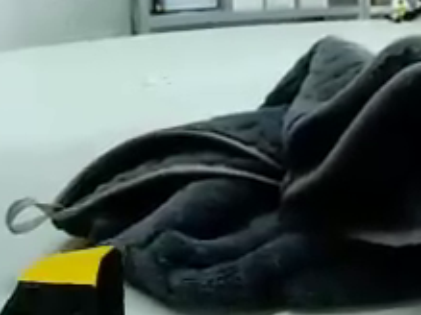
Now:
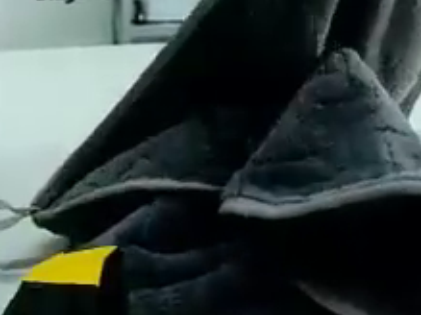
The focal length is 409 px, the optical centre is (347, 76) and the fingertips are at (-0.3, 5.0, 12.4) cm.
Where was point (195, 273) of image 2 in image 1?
[235, 254]
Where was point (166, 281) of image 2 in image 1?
[209, 262]
